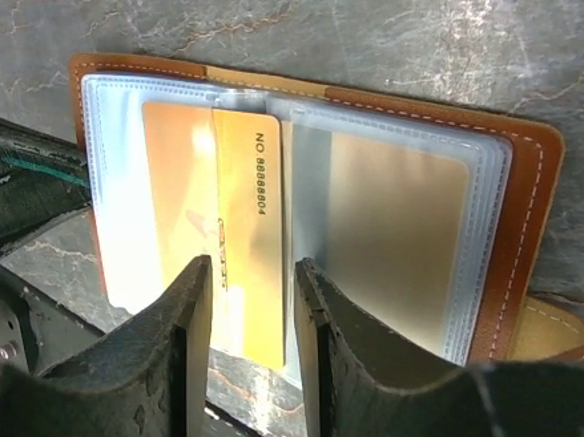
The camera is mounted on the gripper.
**Question:** So how much further back is the orange card located at (x=242, y=174) than the surface at (x=515, y=270), then in cm?
**Answer:** 3.1

**Question:** Along the camera's depth axis, how much farther is the surface at (x=222, y=202) than the surface at (x=531, y=156) in cm?
**Answer:** 4.7

**Question:** Let me know the depth of the surface at (x=201, y=283). [cm]
**Answer:** 12.4

**Question:** I'm wondering how far the orange card located at (x=242, y=174) is from the surface at (x=148, y=177). [cm]
**Answer:** 4.1

**Question:** which one closer to camera, the surface at (x=148, y=177) or the surface at (x=508, y=346)?
**Answer:** surface at (x=508, y=346)

